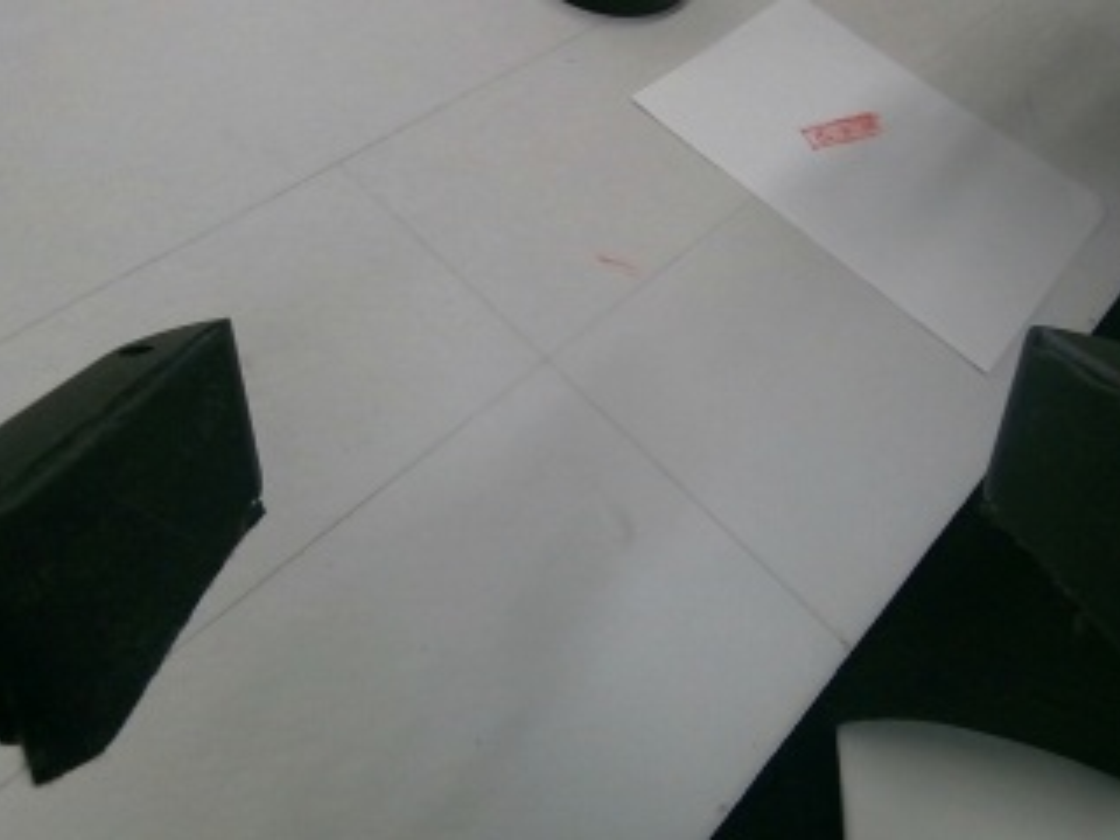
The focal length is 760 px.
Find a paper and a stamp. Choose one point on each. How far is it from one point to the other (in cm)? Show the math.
Paper: pixel (911, 190), depth ≈ 26.5 cm
Stamp: pixel (852, 131), depth ≈ 27.5 cm
Offset across the image ≈ 3.0 cm
Depth offset = 27.5 - 26.5 = 1.0 cm
Straight-line distance = sqrt(offset across the image^2 + depth offset^2) = sqrt(3.0^2 + 1.0^2) = 3.2 cm
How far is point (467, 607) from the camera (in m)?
0.175
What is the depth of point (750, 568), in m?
0.191
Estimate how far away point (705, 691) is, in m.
0.175
